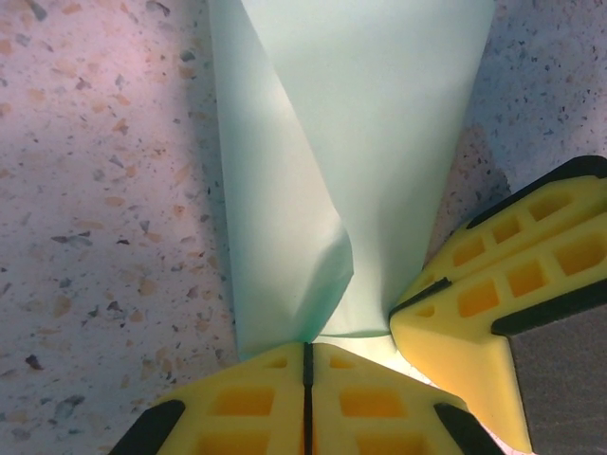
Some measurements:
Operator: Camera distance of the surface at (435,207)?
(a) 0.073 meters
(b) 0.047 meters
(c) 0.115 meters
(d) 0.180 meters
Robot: c
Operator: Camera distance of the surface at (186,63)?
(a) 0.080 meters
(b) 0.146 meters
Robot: a
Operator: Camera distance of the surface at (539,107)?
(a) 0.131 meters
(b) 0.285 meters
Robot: a
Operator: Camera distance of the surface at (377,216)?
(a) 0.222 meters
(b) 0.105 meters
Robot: b
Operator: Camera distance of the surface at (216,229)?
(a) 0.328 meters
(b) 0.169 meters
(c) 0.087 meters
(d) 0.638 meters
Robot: c
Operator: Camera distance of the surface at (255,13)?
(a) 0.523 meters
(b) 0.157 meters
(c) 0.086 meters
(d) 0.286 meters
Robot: c
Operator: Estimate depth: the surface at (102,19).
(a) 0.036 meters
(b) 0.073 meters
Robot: b
